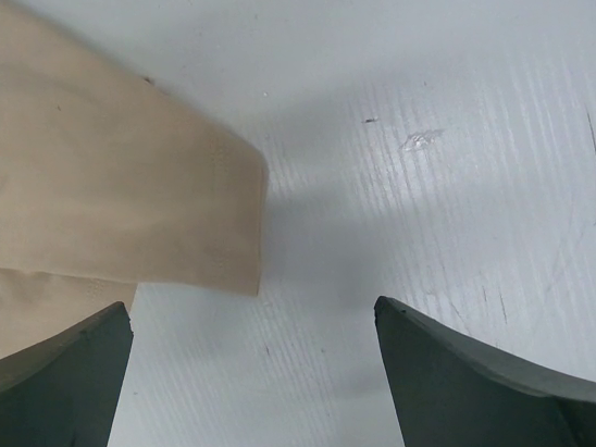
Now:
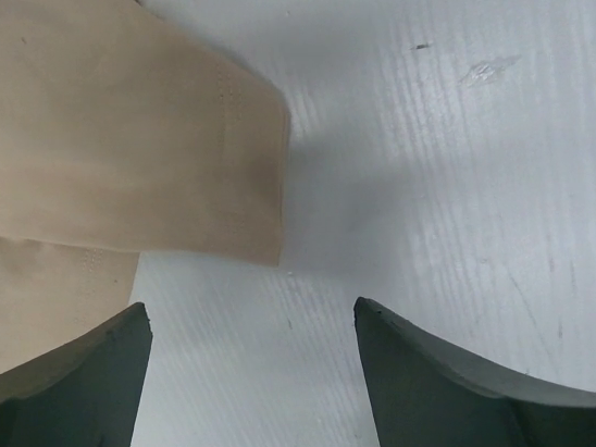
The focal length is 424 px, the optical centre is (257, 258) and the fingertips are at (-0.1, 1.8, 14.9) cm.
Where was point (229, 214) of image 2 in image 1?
[216, 251]
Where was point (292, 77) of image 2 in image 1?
[269, 141]
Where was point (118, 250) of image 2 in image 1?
[118, 281]
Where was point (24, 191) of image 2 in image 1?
[40, 229]
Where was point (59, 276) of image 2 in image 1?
[64, 305]
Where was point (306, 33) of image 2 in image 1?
[280, 108]
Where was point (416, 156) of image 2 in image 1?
[369, 204]
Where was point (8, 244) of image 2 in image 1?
[20, 276]
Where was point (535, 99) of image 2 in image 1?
[458, 162]
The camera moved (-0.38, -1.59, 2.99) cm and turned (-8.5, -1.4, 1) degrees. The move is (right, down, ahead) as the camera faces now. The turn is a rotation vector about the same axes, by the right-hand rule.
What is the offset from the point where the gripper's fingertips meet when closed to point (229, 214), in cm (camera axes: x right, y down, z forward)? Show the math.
In image 1: (216, 251)
Lens distortion: small
Without the rotation = (216, 251) rotated by (8.5, 1.4, -1) degrees = (225, 188)
Disparity in y = 188 - 214 = -26 px
Pixels from centre = 188 - 258 = -70 px
Depth = (focal length * move down - pixels from centre * move ahead) / disparity = (424 * (-1.59) - (-70) * 2.99) / (-26) = (-674.16 - (-209.3)) / (-26) = -464.86 / (-26) = 17.9 cm
Right of the camera = (x - centre x) * depth / focal length = (229 - 257) * 17.9 / 424 = -1.2 cm
Down from the camera = (y - centre y) * depth / focal length = (214 - 258) * 17.9 / 424 = -1.9 cm
From the fingertips = (right, down, depth) - fingertips = (-1.2, -1.9, 17.9) - (-0.1, 1.8, 14.9) = (-1.1, -3.7, 3.0) cm
If I closed now, would that point be between the fingertips? no
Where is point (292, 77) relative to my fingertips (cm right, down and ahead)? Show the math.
In image 1: (269, 141)
Lens distortion: small
Without the rotation = (269, 141) rotated by (8.5, 1.4, -1) degrees = (278, 69)
Disparity in x = 278 - 292 = -14 px
Pixels from centre = 278 - 257 = 21 px
Depth = (focal length * move right - pixels from centre * move ahead) / disparity = (424 * (-0.38) - 21 * 2.99) / (-14) = (-161.12 - 62.79) / (-14) = -223.91 / (-14) = 16.0 cm
Right of the camera = (x - centre x) * depth / focal length = (292 - 257) * 16.0 / 424 = 1.3 cm
Down from the camera = (y - centre y) * depth / focal length = (77 - 258) * 16.0 / 424 = -6.8 cm
From the fingertips = (right, down, depth) - fingertips = (1.3, -6.8, 16.0) - (-0.1, 1.8, 14.9) = (1.4, -8.6, 1.1) cm
If I closed now, would that point be between the fingertips? no
